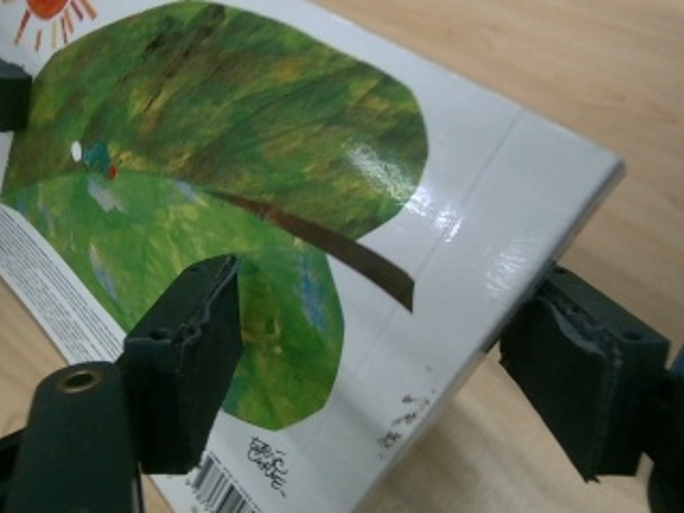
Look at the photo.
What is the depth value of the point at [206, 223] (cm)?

9.4cm

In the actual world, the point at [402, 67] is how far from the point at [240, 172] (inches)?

1.4in

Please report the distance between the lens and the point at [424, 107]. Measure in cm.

7.8cm

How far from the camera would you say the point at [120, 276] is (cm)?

11.4cm

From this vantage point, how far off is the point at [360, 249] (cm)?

8.0cm

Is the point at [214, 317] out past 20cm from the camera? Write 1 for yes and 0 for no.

0

